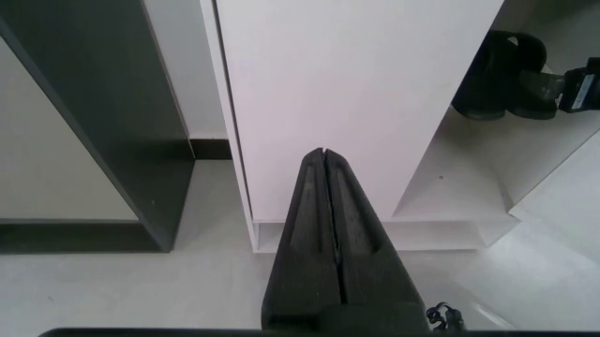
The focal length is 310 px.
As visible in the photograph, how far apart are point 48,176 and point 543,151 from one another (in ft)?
2.58

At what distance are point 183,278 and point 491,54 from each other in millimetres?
697

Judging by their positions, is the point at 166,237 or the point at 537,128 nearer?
the point at 537,128

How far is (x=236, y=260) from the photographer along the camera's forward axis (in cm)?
67.7

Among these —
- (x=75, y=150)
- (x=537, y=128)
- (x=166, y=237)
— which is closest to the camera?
(x=75, y=150)

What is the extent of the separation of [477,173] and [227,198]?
22.61 inches

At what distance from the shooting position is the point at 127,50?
0.50 metres

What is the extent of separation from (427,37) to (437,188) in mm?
383

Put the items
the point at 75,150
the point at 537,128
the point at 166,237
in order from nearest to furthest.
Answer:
1. the point at 75,150
2. the point at 537,128
3. the point at 166,237

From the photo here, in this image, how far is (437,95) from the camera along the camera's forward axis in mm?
358

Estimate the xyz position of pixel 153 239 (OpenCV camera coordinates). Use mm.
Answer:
(-289, 135, 616)

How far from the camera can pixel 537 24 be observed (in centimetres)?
52.4

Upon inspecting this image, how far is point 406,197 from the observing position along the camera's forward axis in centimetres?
60.6

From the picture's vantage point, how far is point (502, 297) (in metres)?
0.65

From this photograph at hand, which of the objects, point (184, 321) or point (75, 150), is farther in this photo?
point (184, 321)

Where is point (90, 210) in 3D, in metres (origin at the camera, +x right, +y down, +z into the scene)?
(-0.359, 0.066, 0.531)

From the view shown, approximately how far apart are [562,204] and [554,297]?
28.2 centimetres

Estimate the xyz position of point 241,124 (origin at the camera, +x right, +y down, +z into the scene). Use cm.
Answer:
(-7.0, -5.9, 38.7)

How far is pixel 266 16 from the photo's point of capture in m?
0.29

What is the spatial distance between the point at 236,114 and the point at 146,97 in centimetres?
28.6

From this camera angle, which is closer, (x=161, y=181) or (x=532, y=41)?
(x=532, y=41)

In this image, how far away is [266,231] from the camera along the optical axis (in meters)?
0.70

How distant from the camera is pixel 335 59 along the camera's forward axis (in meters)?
0.32
